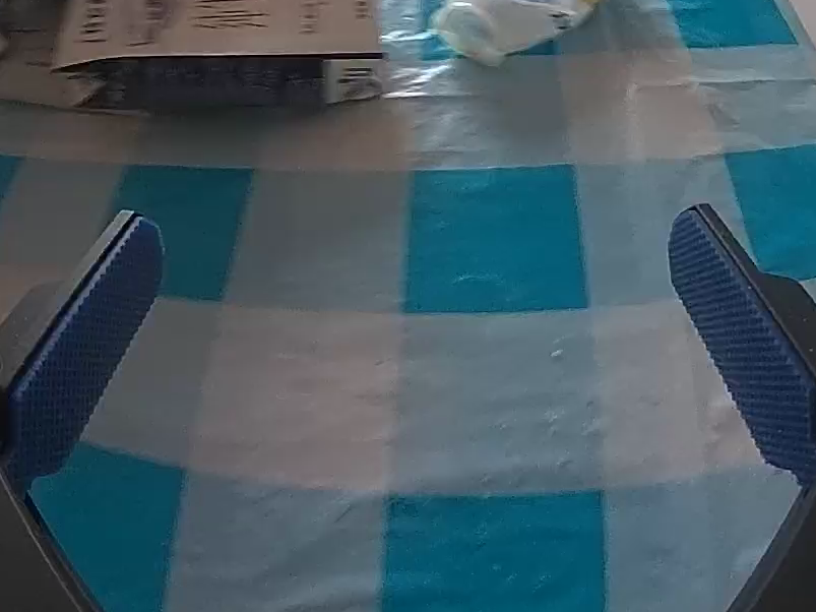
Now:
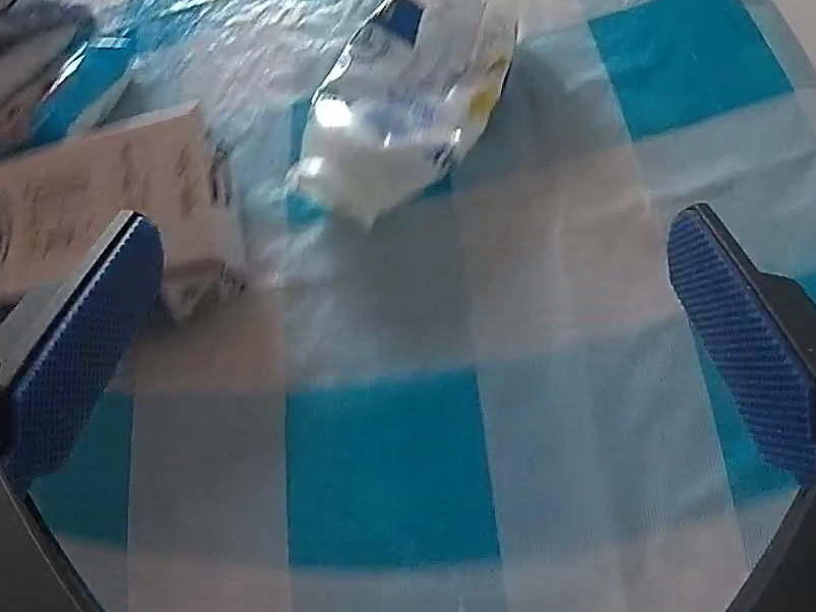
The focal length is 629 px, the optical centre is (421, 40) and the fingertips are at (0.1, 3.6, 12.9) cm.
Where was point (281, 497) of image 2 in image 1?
[399, 251]
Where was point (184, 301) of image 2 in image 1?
[339, 83]
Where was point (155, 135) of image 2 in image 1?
out of view
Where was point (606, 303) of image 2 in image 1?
[666, 138]
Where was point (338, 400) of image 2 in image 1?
[460, 178]
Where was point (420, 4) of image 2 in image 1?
out of view
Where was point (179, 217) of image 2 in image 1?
[353, 18]
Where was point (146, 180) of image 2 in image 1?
out of view
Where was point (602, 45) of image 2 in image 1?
out of view
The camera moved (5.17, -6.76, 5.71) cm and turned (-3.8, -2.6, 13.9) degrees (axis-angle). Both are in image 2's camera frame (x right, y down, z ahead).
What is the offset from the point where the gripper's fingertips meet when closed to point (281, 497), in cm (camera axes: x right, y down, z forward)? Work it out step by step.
In image 1: (399, 251)
Lens distortion: too large to triangulate
Depth by eye ≈ 12.7 cm
Right of the camera ≈ -3.6 cm
Down from the camera ≈ 11.7 cm
From the fingertips = (right, down, depth) - fingertips = (-3.6, 11.7, 12.7) - (0.1, 3.6, 12.9) = (-3.7, 8.1, -0.2) cm
If I closed now, would that point be between the fingertips? no
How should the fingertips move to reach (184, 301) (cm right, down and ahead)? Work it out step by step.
In image 1: (339, 83)
Lens distortion: too large to triangulate
Depth by eye ≈ 16.3 cm
Right of the camera ≈ -6.9 cm
Down from the camera ≈ 7.6 cm
From the fingertips = (right, down, depth) - fingertips = (-6.9, 7.6, 16.3) - (0.1, 3.6, 12.9) = (-7.0, 4.0, 3.4) cm
If I closed now, would that point be between the fingertips? no
